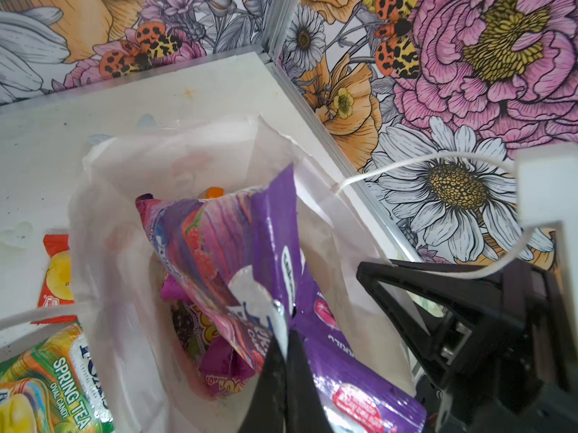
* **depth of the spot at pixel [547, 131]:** 34.8 cm
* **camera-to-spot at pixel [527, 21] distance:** 31.0 cm
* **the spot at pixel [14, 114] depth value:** 35.4 cm
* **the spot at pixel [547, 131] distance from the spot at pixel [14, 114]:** 78.0 cm
